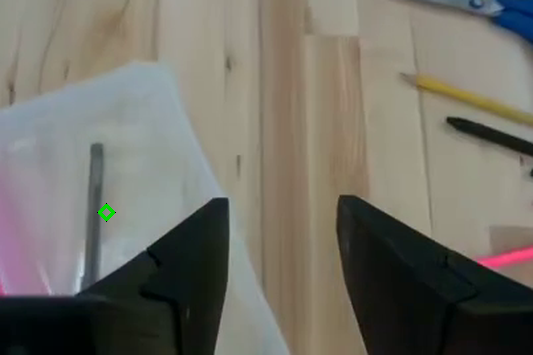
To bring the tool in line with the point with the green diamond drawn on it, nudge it left.
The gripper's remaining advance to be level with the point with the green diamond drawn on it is 6.0 inches.
